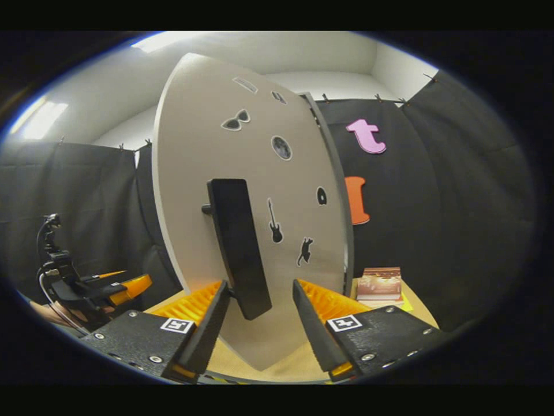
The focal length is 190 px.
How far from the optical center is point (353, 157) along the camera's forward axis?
0.982m

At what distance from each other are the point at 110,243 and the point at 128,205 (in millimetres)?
397

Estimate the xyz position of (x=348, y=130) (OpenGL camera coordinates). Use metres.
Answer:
(0.457, 0.543, -0.997)

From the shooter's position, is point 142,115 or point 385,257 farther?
point 142,115

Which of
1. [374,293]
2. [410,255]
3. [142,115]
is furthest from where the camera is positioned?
[142,115]

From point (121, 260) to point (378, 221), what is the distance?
1810mm

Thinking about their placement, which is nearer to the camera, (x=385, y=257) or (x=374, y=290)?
(x=374, y=290)

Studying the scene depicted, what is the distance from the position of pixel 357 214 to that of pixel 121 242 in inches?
64.80

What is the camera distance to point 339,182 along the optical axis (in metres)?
0.435

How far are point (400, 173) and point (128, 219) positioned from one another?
1.873 meters

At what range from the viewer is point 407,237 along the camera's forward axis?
0.870 m

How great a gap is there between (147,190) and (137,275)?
73.8 cm

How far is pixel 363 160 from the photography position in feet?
3.175

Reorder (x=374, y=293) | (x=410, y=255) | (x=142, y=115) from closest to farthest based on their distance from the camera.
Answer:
1. (x=374, y=293)
2. (x=410, y=255)
3. (x=142, y=115)

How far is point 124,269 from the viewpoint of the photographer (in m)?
0.982

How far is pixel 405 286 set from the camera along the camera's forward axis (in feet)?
2.052

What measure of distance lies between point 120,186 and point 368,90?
2620 millimetres

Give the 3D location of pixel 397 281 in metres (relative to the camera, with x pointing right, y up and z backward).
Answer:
(0.526, -0.343, -0.604)

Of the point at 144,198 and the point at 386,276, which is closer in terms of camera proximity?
the point at 386,276

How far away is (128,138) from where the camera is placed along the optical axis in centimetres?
119.5

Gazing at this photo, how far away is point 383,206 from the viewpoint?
3.039ft

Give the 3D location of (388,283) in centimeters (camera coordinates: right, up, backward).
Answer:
(48.1, -35.4, -61.2)

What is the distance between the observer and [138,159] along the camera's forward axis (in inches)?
43.17
